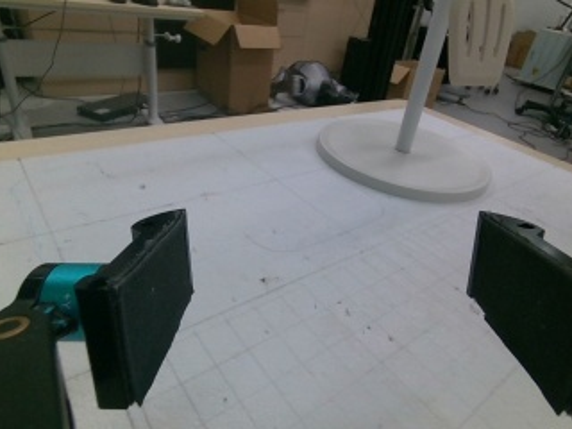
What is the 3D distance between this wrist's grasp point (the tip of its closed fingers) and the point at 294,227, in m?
0.204

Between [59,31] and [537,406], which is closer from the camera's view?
[537,406]

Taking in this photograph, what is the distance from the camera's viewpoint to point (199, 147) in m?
0.425

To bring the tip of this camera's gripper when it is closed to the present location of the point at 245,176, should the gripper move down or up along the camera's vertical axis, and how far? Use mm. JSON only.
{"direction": "up", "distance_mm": 44}

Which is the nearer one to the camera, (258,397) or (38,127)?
(258,397)

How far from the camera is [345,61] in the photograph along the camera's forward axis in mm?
3065

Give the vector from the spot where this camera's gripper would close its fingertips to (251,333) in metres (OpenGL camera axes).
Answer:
(-0.032, -0.062, -0.110)

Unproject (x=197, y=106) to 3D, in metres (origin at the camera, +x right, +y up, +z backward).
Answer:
(-0.557, 0.682, -2.443)

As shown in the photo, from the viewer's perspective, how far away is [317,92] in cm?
252.2

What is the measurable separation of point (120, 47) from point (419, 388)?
6.414 feet

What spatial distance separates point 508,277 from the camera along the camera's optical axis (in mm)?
86

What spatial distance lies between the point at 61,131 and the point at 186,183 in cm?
185.1

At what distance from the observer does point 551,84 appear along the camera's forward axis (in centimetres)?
396.8

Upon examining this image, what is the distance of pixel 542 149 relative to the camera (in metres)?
2.655

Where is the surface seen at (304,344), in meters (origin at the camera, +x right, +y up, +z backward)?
(0.011, -0.074, -0.220)

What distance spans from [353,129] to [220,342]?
36.2cm

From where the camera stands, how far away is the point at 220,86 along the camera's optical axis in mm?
2357

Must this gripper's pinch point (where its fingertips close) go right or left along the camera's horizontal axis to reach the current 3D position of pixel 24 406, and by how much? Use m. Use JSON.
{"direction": "left", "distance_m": 0.043}

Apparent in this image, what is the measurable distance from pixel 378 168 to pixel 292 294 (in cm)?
20.7

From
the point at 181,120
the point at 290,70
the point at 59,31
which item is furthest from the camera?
the point at 290,70

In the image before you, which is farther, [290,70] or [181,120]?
[290,70]

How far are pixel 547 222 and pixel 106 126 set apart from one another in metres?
2.067

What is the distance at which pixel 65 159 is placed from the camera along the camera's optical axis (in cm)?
36.4

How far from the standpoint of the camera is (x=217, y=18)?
2098 mm

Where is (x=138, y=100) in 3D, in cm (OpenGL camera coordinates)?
(-81.9, 63.2, -215.6)

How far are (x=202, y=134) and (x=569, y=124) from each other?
3582 mm

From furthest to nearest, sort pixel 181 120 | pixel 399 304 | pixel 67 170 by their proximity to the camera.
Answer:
pixel 181 120
pixel 67 170
pixel 399 304
